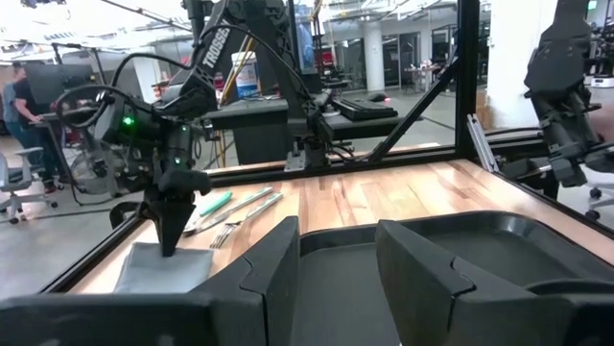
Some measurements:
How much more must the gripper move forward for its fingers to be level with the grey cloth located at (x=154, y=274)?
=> Around 261 mm.
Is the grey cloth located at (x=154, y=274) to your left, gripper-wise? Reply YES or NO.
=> YES.
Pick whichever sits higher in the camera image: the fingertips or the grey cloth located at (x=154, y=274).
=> The fingertips.
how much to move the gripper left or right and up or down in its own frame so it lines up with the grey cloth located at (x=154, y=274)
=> Left 228 mm, down 221 mm.
